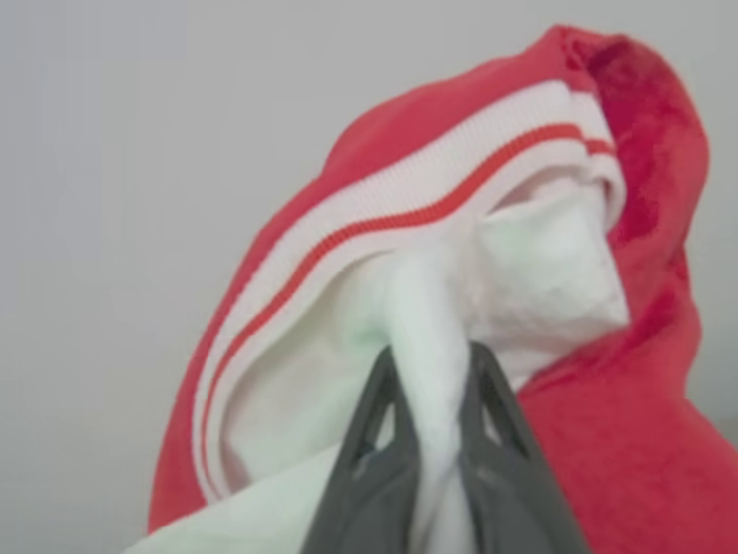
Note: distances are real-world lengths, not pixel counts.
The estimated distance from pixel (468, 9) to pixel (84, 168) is 28.3 cm.
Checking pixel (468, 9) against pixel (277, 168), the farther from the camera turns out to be pixel (277, 168).
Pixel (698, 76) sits 39.9 cm from the camera.
